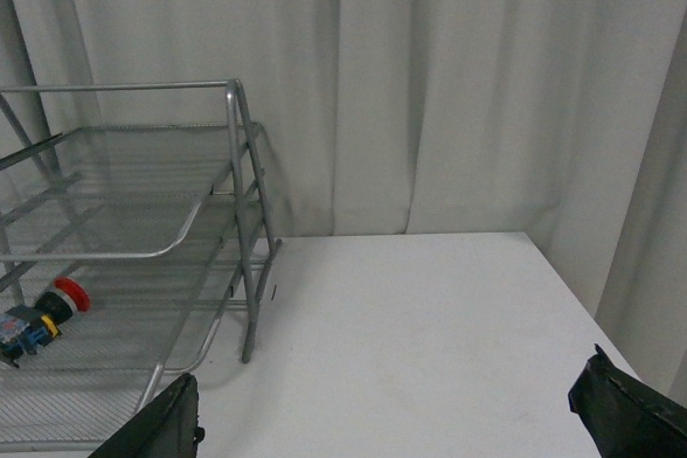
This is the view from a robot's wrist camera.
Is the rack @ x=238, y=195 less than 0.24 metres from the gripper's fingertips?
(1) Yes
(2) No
2
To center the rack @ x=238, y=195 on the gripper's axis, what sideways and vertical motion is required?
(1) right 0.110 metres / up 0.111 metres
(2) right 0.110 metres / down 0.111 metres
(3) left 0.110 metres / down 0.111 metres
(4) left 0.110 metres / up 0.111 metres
3
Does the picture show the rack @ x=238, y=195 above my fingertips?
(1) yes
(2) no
1
